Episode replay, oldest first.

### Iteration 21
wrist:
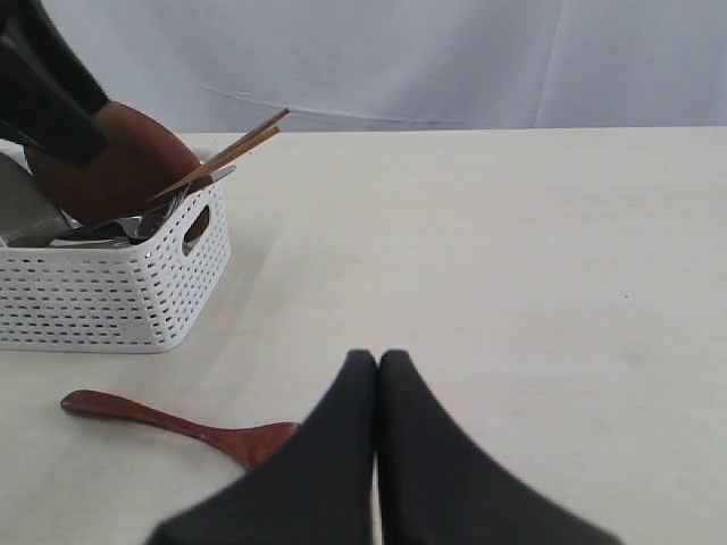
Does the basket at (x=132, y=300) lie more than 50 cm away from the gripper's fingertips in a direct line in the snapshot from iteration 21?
No
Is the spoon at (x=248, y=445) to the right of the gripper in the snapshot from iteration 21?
No

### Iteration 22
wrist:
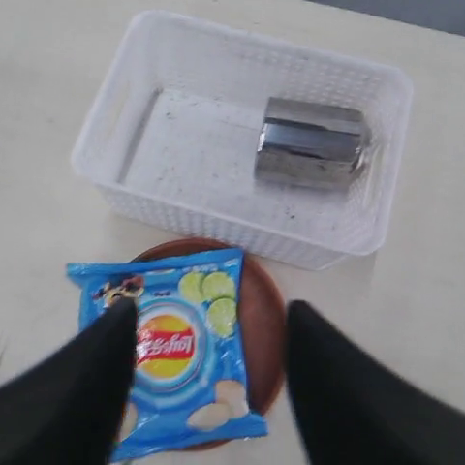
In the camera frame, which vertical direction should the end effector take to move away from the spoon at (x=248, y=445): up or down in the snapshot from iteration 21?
Up
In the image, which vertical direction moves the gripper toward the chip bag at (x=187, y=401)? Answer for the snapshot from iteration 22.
Down
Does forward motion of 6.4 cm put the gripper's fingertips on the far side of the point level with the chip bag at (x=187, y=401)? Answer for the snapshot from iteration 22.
No
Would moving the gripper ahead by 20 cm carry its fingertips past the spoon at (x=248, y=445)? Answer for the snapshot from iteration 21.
Yes
